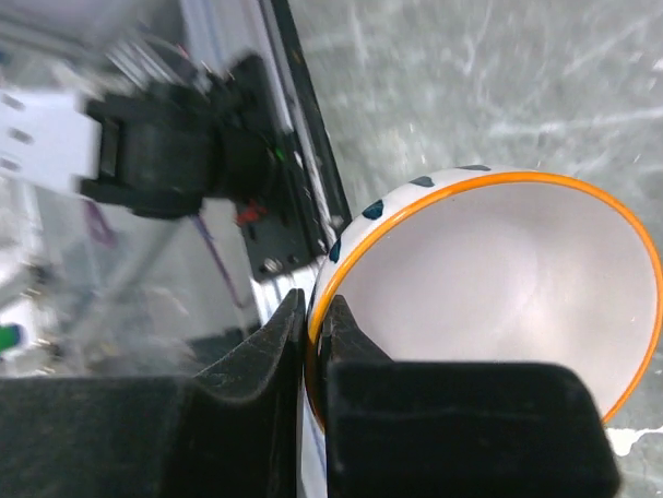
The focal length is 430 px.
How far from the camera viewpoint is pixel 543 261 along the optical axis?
159 millimetres

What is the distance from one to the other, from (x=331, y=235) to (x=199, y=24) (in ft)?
0.839

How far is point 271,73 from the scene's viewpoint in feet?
1.231

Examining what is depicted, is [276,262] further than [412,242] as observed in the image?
Yes

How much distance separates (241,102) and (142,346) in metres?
0.342

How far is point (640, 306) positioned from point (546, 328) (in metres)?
0.033

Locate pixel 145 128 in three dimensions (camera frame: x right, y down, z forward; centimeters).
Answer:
(-11.1, -7.2, 25.6)

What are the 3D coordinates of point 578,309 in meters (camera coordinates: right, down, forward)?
(0.091, 0.022, 0.156)

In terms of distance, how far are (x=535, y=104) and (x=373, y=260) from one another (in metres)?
0.182

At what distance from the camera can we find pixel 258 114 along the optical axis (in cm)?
37.9

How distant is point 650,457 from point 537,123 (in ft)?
0.666

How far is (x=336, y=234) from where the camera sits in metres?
0.355

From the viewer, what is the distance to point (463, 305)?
0.170 m

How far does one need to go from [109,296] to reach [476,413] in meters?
0.635

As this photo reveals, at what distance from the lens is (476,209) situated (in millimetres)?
147

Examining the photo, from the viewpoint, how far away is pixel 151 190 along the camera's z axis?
0.866ft

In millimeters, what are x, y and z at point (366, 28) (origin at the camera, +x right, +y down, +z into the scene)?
(27, -168, 324)

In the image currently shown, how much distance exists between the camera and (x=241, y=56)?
387 millimetres

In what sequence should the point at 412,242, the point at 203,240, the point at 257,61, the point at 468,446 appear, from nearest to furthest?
the point at 468,446 → the point at 412,242 → the point at 257,61 → the point at 203,240

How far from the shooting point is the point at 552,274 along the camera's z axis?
0.522 feet

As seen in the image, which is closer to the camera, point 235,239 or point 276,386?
point 276,386

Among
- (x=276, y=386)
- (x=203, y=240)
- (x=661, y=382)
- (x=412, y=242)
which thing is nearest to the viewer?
(x=276, y=386)

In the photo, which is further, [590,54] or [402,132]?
[402,132]
